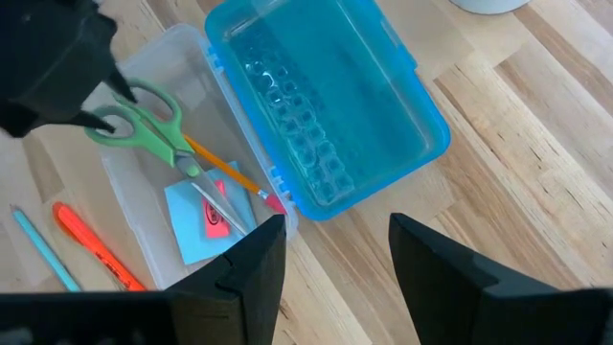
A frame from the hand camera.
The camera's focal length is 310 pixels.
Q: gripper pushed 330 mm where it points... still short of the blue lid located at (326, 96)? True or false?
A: False
